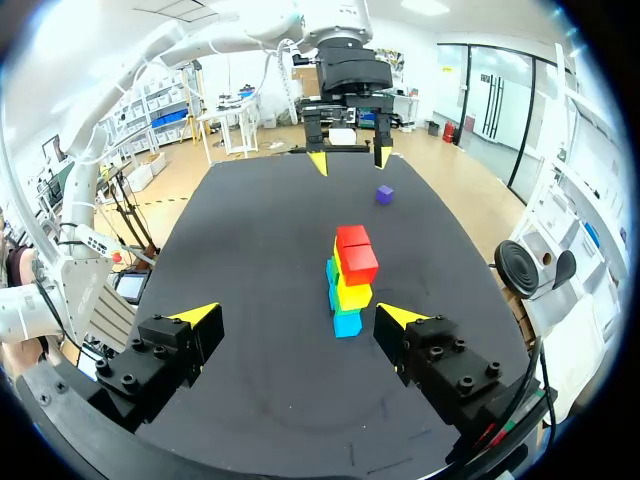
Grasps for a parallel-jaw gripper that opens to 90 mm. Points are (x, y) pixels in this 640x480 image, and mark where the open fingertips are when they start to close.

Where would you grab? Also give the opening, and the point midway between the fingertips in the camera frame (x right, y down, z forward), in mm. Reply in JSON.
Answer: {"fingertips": [[329, 273], [377, 271]], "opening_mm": 56, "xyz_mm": [53, 44, 228]}

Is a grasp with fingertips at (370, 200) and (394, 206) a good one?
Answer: No

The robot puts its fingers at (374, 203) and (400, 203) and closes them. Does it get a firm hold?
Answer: No

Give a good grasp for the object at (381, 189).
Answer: [[372, 194], [395, 200]]

